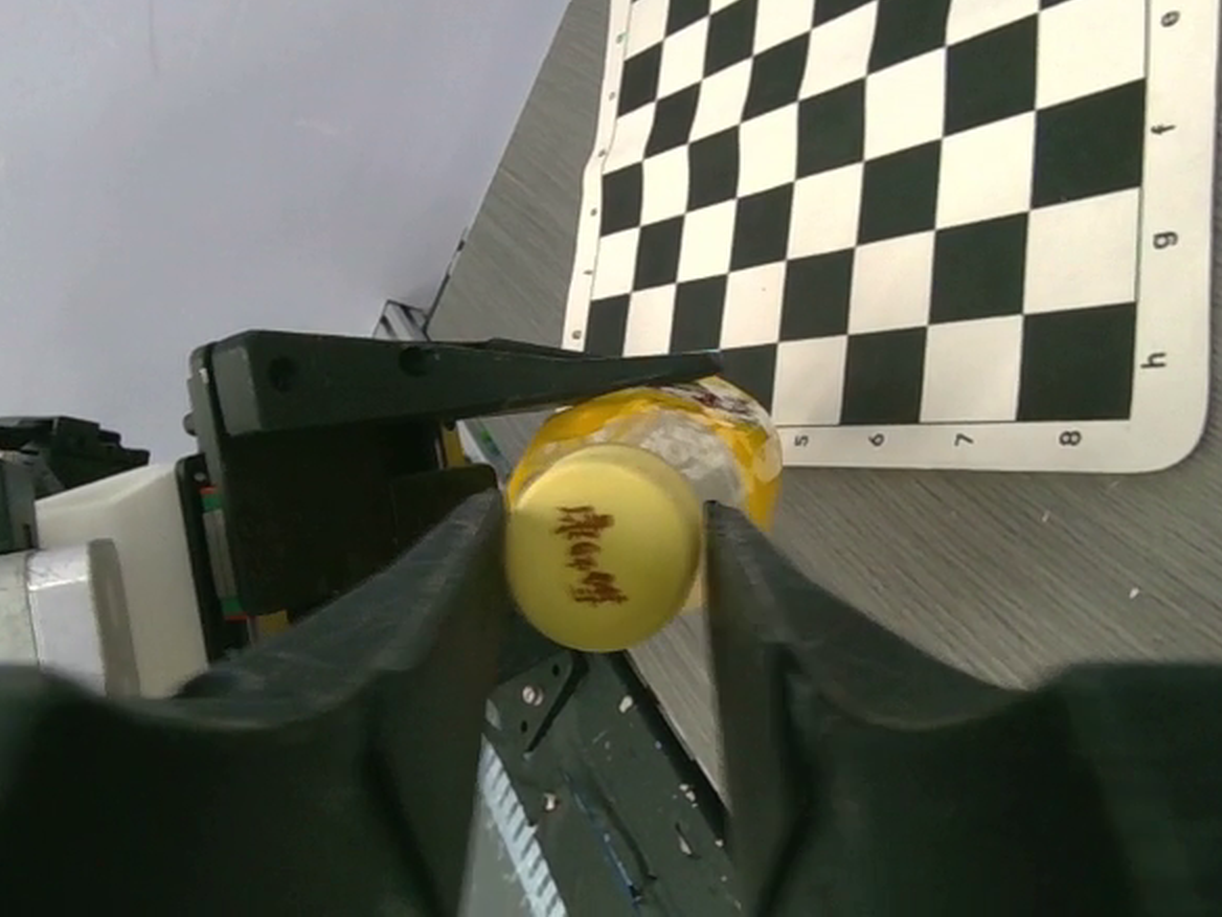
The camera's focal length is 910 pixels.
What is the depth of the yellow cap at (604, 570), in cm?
14.1
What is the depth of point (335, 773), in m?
0.060
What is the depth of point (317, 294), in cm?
72.2
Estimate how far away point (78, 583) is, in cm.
14.6
